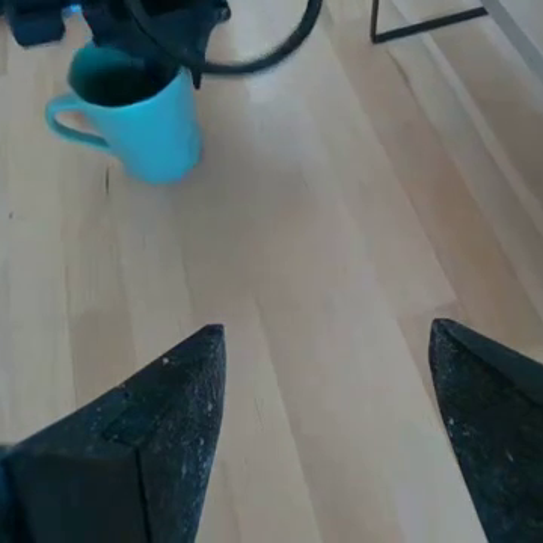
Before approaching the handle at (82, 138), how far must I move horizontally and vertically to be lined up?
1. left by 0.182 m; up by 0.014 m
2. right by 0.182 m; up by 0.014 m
1.
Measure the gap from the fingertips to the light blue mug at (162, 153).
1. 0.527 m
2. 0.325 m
2.
